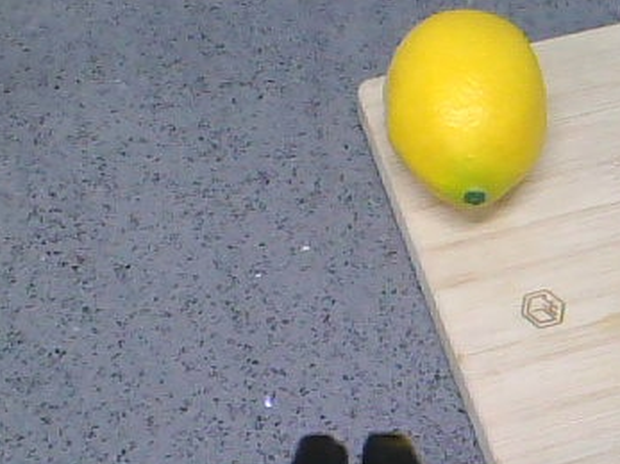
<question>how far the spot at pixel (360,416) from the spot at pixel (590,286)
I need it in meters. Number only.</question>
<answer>0.106</answer>
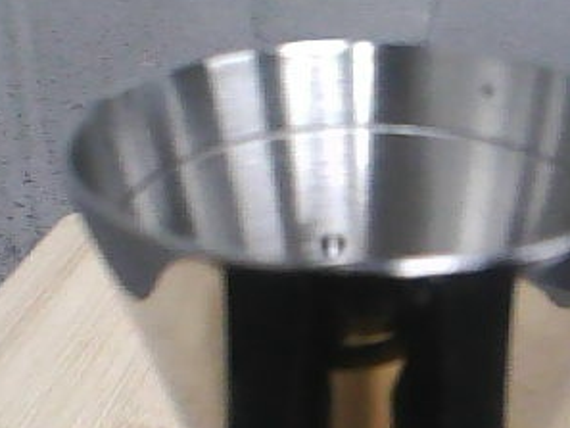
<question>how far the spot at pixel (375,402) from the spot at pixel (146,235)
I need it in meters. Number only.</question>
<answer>0.019</answer>
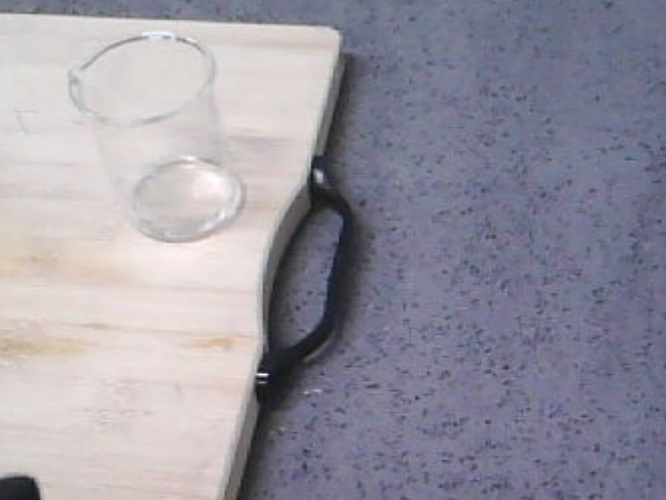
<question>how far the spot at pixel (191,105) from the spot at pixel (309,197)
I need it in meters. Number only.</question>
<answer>0.079</answer>
